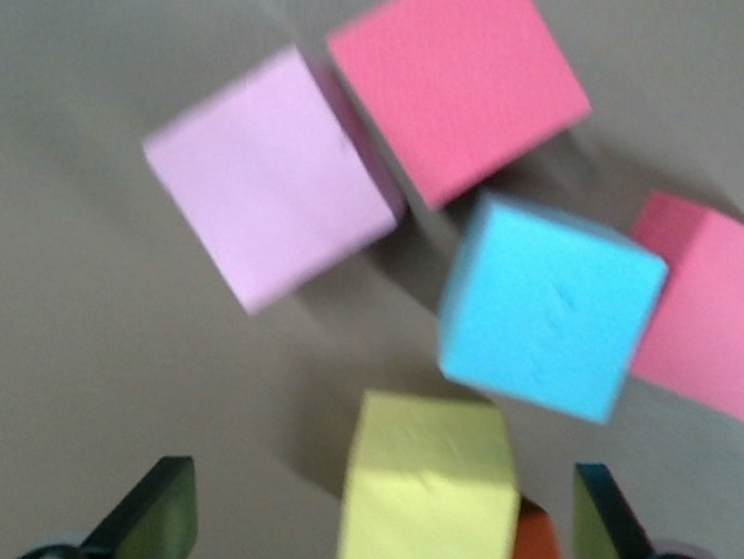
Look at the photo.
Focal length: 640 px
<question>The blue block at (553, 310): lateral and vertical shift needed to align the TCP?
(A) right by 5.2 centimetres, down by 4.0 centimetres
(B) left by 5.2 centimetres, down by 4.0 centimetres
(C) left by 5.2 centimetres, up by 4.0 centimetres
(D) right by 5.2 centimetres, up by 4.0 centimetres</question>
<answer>D</answer>
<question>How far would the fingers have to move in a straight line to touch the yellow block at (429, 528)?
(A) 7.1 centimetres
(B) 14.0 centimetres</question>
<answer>A</answer>
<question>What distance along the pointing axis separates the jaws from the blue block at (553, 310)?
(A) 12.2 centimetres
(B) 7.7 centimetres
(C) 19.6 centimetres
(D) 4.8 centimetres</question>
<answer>D</answer>
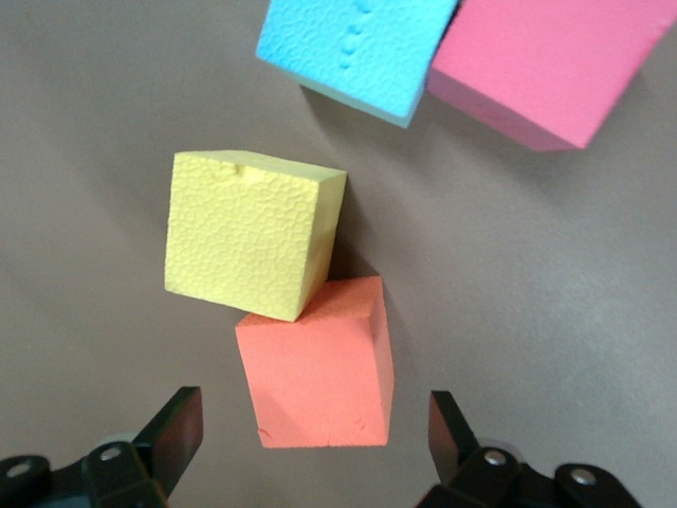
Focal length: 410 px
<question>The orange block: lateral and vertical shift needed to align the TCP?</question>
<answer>Left by 0.1 centimetres, up by 1.5 centimetres</answer>
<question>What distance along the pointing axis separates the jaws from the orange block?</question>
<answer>1.3 centimetres</answer>
